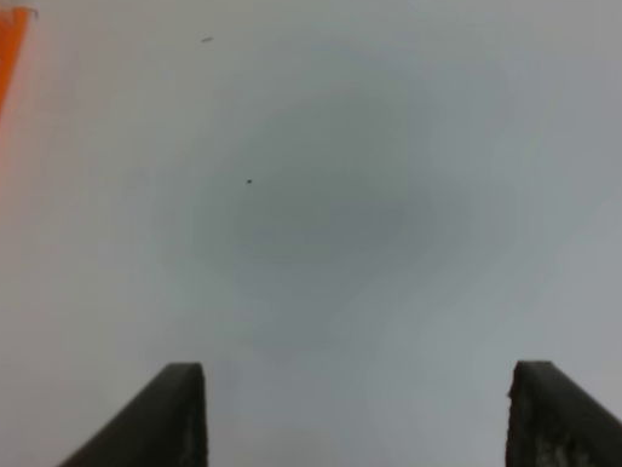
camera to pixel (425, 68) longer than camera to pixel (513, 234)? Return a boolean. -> true
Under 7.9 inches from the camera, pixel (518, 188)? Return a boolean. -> false
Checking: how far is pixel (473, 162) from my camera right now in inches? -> The depth is 17.4 inches.
